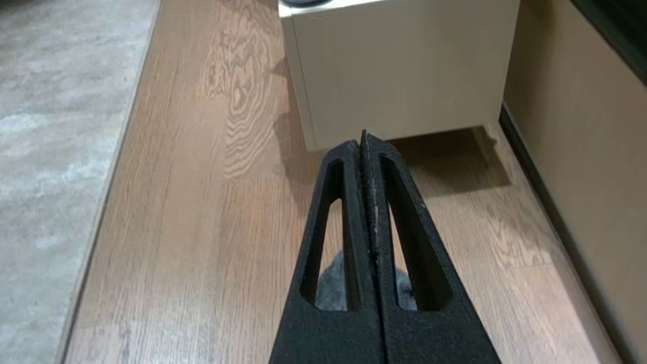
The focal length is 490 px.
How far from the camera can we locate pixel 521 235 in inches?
35.28

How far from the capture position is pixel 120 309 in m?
0.89

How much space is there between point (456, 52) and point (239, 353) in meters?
0.62

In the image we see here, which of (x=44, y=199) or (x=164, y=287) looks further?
(x=44, y=199)

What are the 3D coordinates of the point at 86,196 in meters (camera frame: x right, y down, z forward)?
(-0.530, 0.031, 1.076)

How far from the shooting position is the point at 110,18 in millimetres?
1612

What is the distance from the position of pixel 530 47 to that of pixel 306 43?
0.42 m

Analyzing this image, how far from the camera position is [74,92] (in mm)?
1350

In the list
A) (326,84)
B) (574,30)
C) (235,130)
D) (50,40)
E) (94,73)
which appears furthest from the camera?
(50,40)

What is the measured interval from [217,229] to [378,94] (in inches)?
16.33

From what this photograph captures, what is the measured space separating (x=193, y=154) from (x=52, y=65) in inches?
26.50

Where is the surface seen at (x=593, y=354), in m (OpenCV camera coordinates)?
(0.406, 0.261, 0.743)

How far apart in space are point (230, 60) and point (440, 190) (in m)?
0.73

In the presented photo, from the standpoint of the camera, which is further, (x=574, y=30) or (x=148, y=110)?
(x=148, y=110)

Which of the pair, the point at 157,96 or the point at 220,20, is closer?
the point at 157,96

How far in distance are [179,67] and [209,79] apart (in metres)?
0.12

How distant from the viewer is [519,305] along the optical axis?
2.640 ft

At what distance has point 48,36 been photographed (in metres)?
1.58

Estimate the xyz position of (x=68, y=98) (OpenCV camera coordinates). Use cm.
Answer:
(-71.3, -23.3, 133.7)

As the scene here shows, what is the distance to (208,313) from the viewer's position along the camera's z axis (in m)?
0.86

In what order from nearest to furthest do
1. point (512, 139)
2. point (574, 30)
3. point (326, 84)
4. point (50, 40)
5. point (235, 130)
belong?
point (574, 30) → point (326, 84) → point (512, 139) → point (235, 130) → point (50, 40)

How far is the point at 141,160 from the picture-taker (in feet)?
3.74

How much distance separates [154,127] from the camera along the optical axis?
121.7 cm
